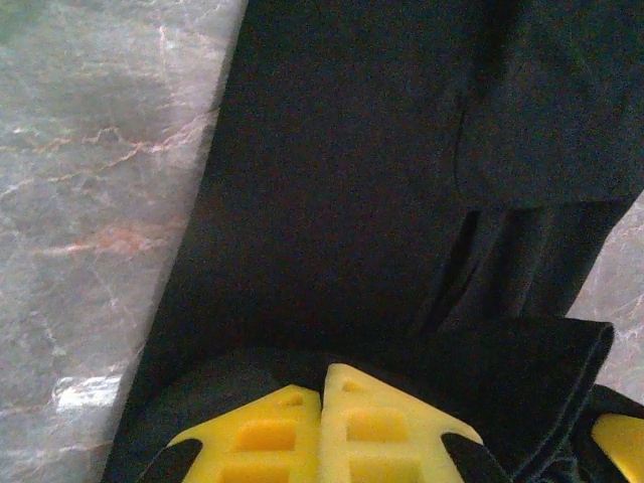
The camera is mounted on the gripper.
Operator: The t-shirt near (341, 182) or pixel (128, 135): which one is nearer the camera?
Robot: pixel (128, 135)
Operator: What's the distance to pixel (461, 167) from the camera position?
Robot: 179 millimetres
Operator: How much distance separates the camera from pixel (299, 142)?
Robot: 149 millimetres
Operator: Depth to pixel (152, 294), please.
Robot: 147 millimetres
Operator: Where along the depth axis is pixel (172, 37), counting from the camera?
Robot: 127 millimetres
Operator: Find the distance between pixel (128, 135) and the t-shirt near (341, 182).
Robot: 79 millimetres
